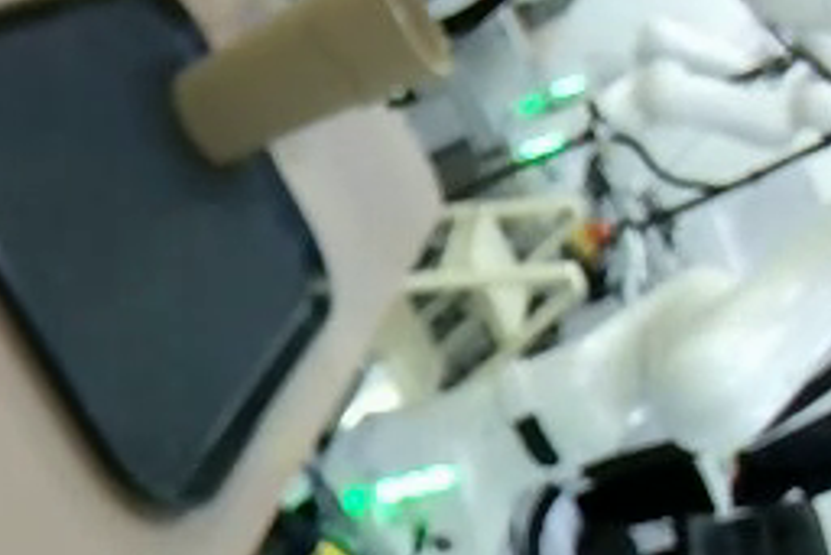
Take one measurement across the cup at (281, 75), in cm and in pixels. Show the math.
Physical size ≈ 16.7 cm
Endpoints: (183, 124), (424, 4)
Size in pixels = √((424 - 183)² + (124 - 4)²) = 269 px
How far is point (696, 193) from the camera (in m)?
2.786
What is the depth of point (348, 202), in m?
0.951
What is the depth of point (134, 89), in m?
0.698
